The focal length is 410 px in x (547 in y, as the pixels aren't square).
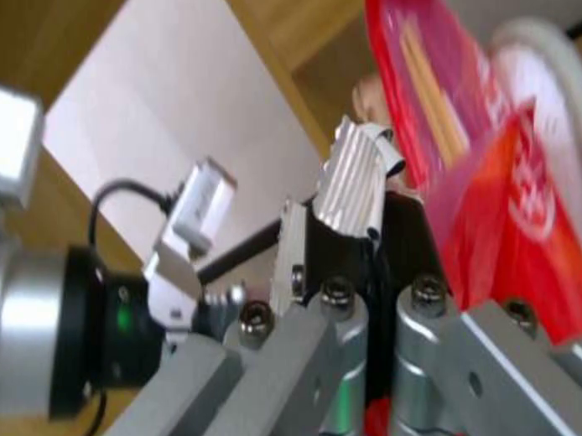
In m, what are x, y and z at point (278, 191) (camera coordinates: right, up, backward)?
(-0.032, 0.052, -1.043)

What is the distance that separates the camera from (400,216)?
0.126 m

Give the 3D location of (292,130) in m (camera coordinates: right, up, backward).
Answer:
(0.004, 0.154, -0.947)

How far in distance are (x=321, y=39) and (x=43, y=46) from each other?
55.6 centimetres

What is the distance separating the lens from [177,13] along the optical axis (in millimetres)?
879

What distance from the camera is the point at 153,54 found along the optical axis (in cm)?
93.9

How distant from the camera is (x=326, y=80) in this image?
0.365 meters

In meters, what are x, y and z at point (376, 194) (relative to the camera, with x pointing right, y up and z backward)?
(0.028, 0.006, -0.131)

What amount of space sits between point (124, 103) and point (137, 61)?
10.3 centimetres

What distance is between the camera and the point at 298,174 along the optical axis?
3.297ft

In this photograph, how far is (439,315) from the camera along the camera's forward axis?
0.097m

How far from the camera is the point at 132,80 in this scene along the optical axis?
0.987m

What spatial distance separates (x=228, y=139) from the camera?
1.002m

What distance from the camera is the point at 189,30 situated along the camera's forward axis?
89.2 centimetres
